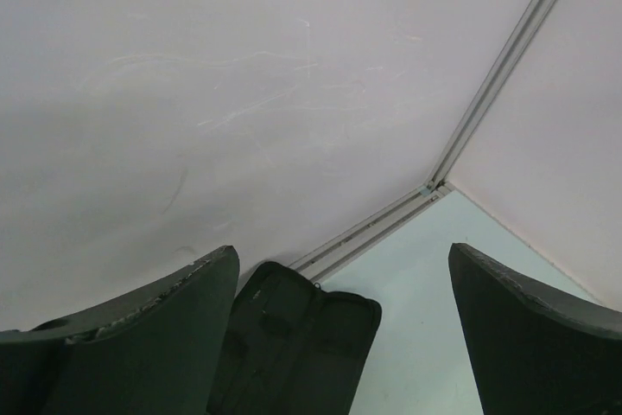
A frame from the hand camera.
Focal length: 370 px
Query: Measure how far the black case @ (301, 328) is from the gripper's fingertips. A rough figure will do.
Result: 371 millimetres
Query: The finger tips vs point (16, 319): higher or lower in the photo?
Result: higher
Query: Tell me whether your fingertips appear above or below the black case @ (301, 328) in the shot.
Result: above
